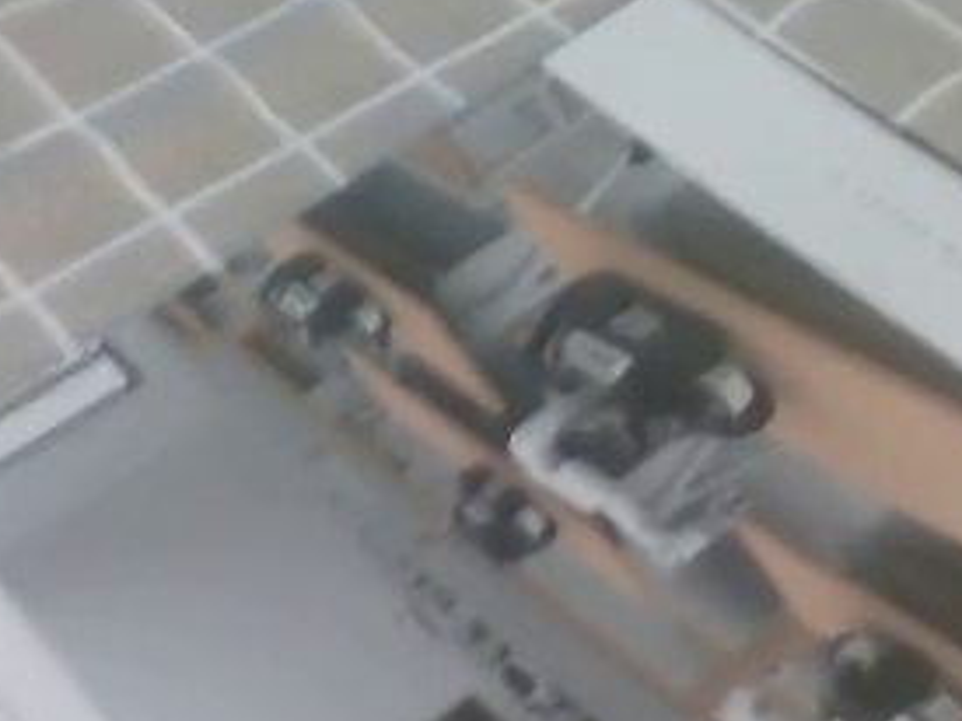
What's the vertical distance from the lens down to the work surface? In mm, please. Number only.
367
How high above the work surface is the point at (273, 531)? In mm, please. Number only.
0
